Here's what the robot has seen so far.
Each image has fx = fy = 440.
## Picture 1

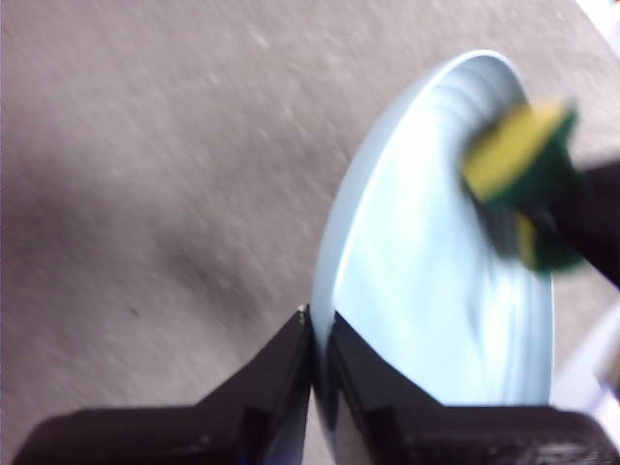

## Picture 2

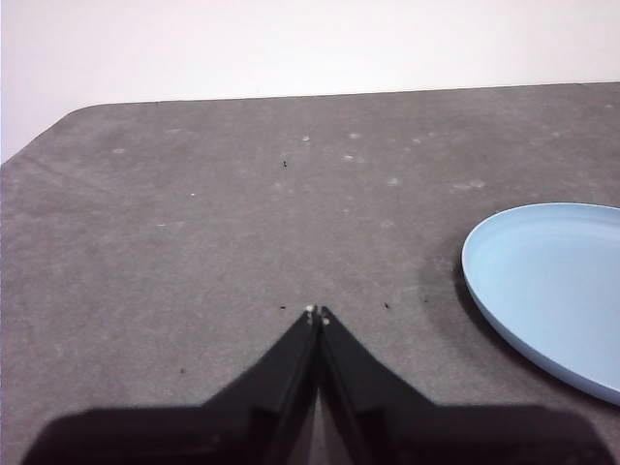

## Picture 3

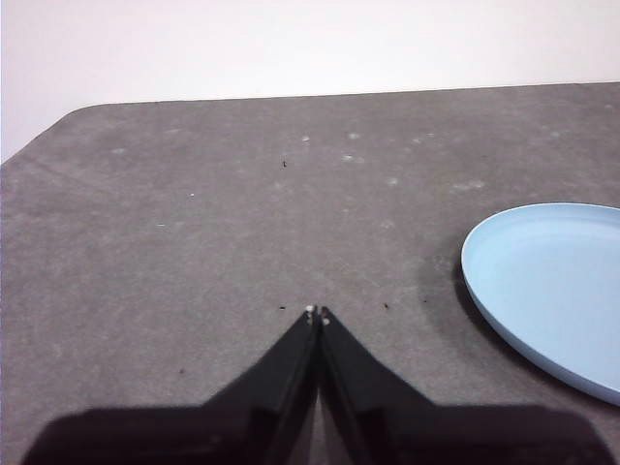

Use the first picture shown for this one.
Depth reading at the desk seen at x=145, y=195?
~32.6 cm
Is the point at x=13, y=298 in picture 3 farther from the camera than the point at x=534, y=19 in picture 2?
no
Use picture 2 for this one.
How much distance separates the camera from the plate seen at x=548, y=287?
~31.3 cm
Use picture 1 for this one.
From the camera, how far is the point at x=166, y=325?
~30.2 cm
